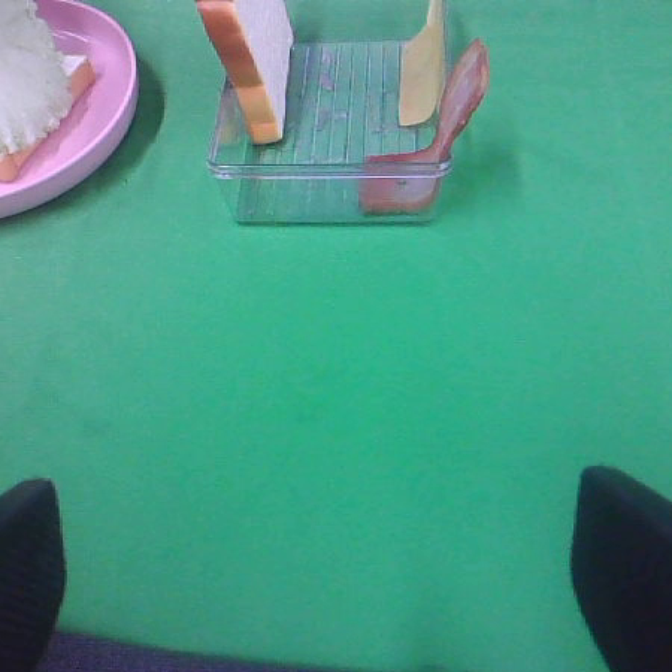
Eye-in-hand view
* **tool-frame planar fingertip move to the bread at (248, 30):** left 27 mm, then up 80 mm
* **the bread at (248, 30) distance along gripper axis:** 350 mm
